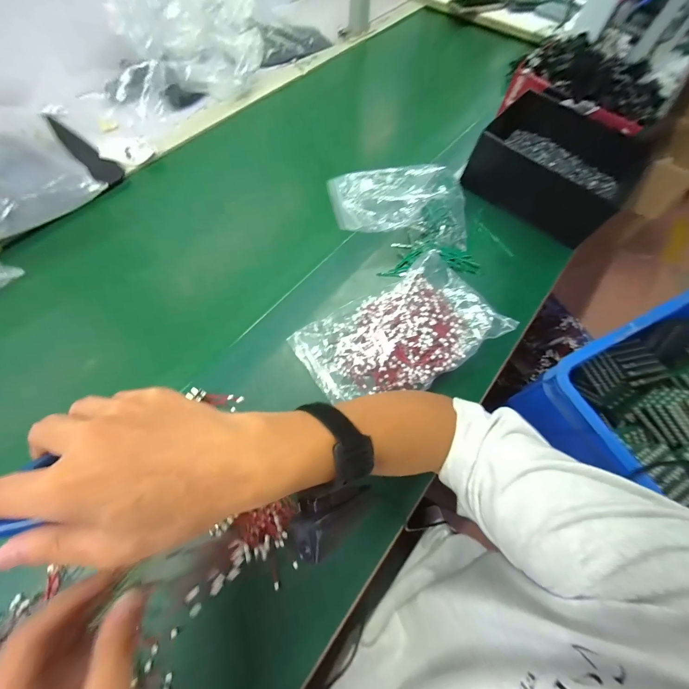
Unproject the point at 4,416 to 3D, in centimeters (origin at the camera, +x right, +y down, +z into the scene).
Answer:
(-42.5, 9.0, 36.6)

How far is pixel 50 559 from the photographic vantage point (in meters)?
0.144

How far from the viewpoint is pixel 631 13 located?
2.432 ft

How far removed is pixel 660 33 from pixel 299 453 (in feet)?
3.707

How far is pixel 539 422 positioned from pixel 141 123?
3.154 ft

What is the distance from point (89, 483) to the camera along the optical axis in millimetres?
130

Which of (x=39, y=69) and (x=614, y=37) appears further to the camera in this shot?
(x=39, y=69)

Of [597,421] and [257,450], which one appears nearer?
[257,450]

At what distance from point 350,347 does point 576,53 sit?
665 millimetres

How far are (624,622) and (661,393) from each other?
62.5 centimetres

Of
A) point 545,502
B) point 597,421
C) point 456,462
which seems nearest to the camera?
point 545,502

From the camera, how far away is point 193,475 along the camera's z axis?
0.149 meters

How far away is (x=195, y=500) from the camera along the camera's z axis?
149 millimetres

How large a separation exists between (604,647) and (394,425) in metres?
0.171

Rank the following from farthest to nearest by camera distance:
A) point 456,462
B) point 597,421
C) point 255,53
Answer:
point 255,53
point 597,421
point 456,462

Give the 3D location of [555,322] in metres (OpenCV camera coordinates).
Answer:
(0.565, -0.059, 0.785)

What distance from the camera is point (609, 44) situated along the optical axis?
73.0 centimetres

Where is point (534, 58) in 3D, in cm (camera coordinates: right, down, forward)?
(35.5, -53.5, 54.8)

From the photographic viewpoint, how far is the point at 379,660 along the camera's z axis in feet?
1.152

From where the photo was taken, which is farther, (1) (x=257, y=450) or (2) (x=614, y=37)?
(2) (x=614, y=37)

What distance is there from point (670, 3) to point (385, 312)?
957mm

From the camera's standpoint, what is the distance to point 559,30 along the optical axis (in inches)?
26.47

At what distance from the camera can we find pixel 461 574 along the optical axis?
11.02 inches
